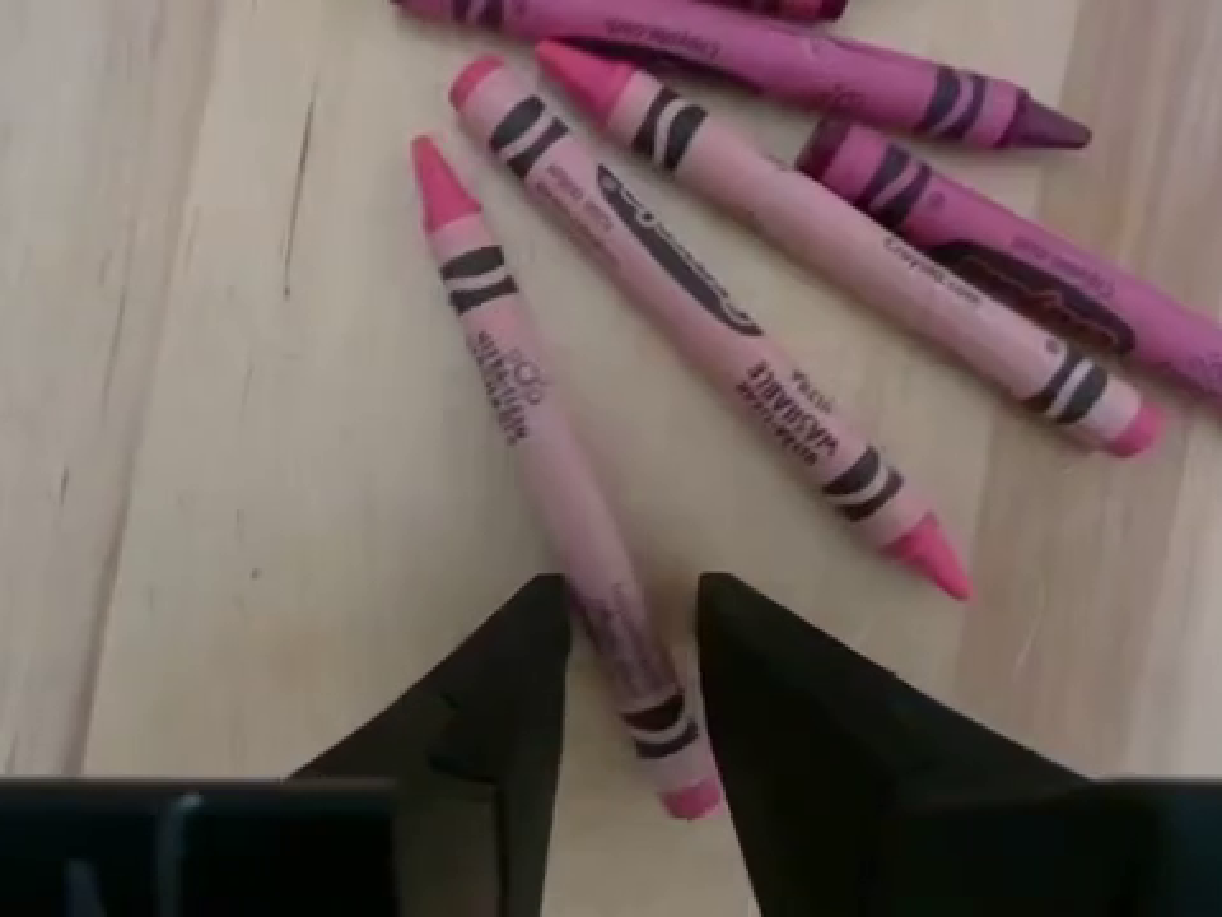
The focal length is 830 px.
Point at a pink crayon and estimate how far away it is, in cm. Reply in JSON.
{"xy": [810, 67], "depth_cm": 10.1}
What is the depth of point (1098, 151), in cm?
10.8
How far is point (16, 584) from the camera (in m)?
0.109
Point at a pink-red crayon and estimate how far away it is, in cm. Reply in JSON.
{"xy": [658, 123], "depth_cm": 10.3}
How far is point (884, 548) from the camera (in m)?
0.107
